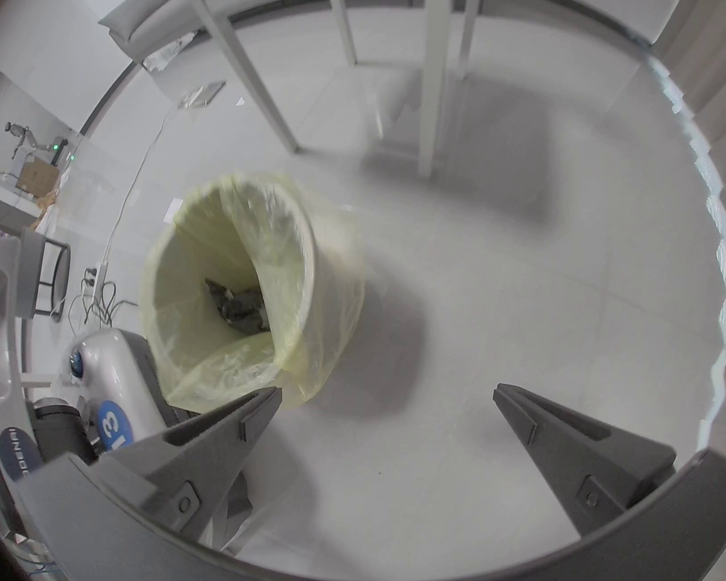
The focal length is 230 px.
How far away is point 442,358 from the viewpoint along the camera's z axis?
0.380 metres

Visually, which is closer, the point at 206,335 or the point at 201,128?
the point at 206,335

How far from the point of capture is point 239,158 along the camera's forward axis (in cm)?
54.0

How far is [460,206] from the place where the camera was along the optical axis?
0.406 meters

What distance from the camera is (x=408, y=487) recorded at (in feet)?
1.174

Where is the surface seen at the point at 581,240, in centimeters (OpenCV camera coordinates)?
(44.7, -9.7, 34.7)

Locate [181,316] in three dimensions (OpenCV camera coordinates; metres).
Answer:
(-0.220, 0.034, 0.242)

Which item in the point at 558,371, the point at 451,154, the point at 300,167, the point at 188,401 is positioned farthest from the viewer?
the point at 300,167

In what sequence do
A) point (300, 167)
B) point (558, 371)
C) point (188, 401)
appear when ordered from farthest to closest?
point (300, 167) > point (558, 371) > point (188, 401)

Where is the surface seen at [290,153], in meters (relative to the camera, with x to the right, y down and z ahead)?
(-0.185, -0.332, 0.504)

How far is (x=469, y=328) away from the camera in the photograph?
1.237ft

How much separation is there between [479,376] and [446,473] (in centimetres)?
19.7

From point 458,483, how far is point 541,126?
81.8 centimetres

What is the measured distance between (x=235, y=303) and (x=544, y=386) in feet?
1.749

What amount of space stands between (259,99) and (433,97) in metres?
0.332

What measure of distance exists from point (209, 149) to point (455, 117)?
0.720m

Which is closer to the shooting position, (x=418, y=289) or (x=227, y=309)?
(x=227, y=309)

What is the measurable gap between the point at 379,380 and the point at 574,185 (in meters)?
0.590

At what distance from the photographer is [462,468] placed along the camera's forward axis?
0.345 m

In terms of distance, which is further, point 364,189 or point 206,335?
point 364,189

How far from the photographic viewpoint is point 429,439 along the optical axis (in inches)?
14.37

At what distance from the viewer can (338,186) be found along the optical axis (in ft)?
1.517

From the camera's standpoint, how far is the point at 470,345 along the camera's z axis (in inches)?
14.69
